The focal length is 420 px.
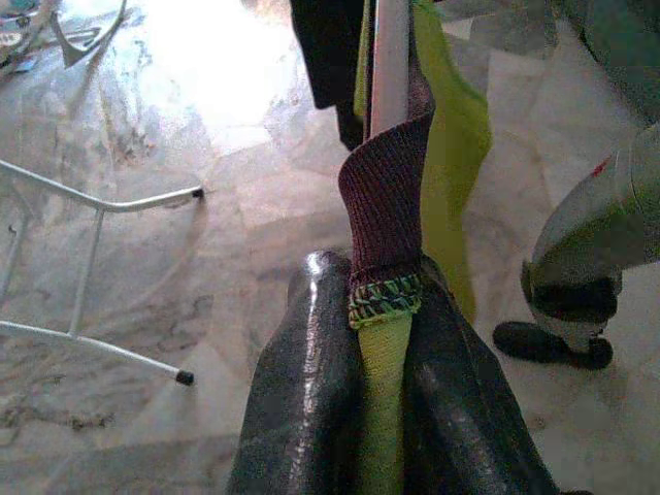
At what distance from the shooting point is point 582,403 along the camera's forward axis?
71.6 centimetres

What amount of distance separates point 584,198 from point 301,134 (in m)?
0.86

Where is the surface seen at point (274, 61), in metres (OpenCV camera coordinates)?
(-0.192, -0.583, 1.322)

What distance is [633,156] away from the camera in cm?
32.6

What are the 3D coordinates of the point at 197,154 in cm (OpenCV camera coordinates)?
(-38.8, -26.0, 118.2)

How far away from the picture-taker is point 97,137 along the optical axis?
1301mm

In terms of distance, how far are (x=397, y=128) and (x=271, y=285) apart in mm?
896

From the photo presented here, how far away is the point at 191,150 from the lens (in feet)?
3.92

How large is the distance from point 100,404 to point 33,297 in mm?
364

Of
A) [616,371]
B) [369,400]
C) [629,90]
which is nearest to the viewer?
[369,400]

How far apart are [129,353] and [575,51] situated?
1.29 m

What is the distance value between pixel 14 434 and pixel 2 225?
1.970 feet

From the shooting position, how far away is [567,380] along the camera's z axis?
0.74 m

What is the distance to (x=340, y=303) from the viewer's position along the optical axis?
2.64 inches

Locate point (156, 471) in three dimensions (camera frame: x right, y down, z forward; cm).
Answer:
(-34.6, 43.3, 80.6)

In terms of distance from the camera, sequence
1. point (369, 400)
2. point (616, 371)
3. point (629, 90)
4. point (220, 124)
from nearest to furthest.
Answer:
point (369, 400)
point (616, 371)
point (629, 90)
point (220, 124)

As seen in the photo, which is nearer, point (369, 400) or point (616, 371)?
point (369, 400)

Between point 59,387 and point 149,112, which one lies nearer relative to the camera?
point 59,387

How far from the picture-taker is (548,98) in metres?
1.04

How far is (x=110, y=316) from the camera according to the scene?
97.5cm

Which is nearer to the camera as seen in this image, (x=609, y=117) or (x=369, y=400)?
(x=369, y=400)

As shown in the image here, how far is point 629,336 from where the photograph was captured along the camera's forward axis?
0.75m

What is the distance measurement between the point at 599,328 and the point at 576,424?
0.33m
